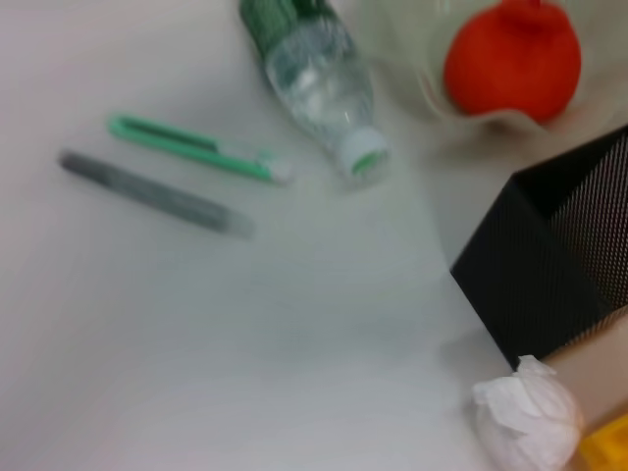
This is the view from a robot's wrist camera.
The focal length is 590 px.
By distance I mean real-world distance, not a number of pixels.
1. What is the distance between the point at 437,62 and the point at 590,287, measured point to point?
24.6 cm
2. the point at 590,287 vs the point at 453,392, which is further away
the point at 453,392
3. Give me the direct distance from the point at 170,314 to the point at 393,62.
24.4 cm
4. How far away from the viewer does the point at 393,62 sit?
43.9 cm
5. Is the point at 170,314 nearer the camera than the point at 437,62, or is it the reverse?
the point at 170,314
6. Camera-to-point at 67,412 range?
31.2 cm
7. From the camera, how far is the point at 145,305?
34.2 cm
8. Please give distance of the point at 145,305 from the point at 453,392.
17.9 cm
